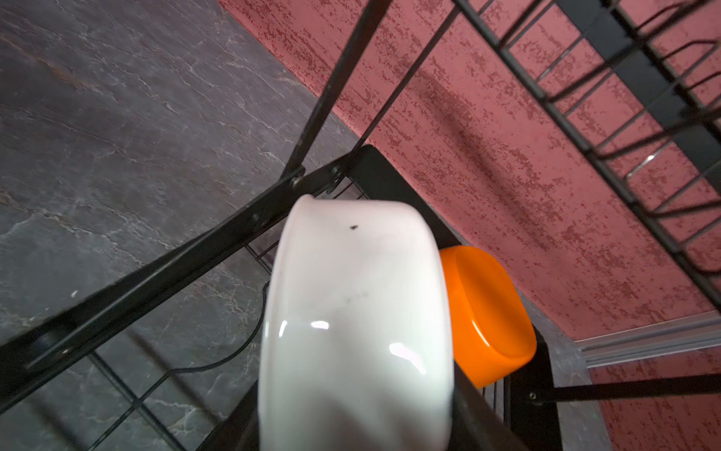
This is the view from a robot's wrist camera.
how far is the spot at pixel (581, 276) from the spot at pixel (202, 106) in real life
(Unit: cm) About 60.8 centimeters apart.
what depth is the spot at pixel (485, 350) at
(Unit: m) Looks like 0.162 meters.
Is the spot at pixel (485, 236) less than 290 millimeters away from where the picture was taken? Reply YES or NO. NO
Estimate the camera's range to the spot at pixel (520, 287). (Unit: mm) The camera is 494 millimeters from the spot at pixel (520, 287).
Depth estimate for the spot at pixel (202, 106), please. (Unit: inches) The depth is 10.2 inches.
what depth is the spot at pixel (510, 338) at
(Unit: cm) It's about 17.7 centimeters away.
